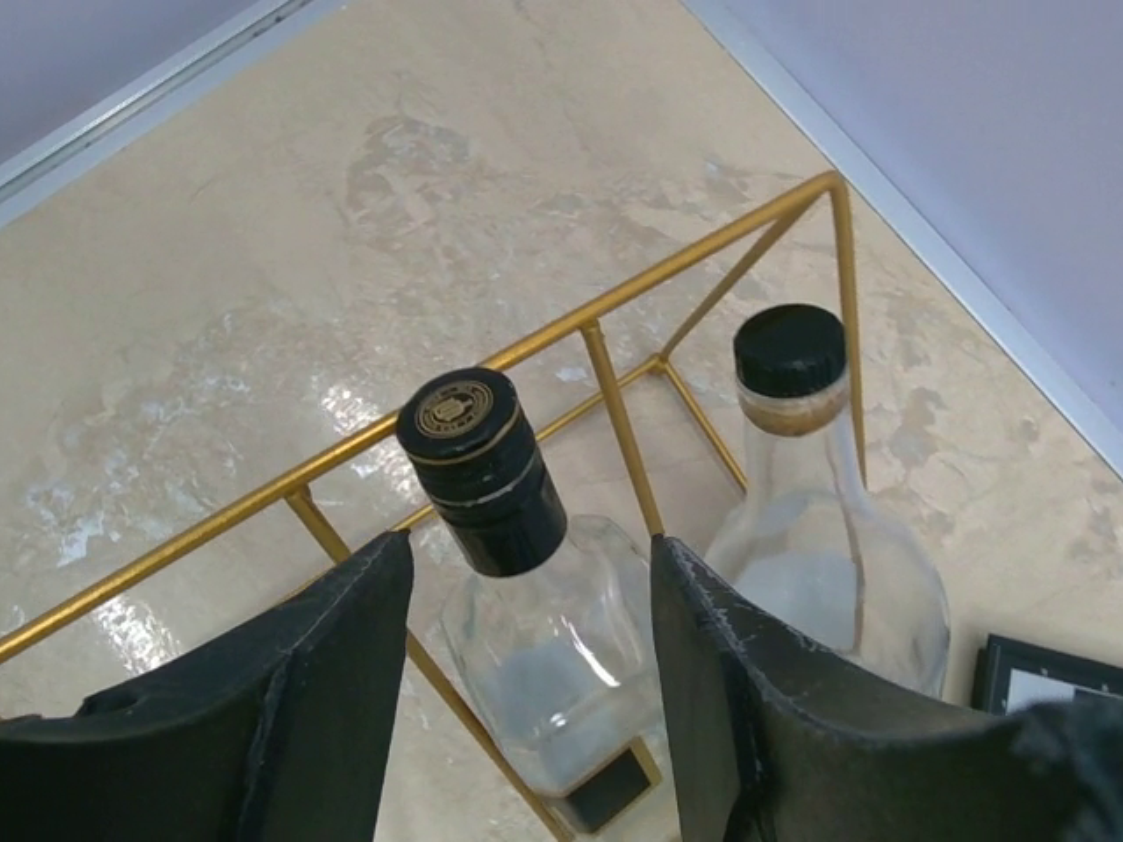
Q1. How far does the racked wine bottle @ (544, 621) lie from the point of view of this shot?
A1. About 20.5 cm.

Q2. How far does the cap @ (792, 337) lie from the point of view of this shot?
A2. About 19.2 cm.

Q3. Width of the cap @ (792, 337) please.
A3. 2.8 cm or so.

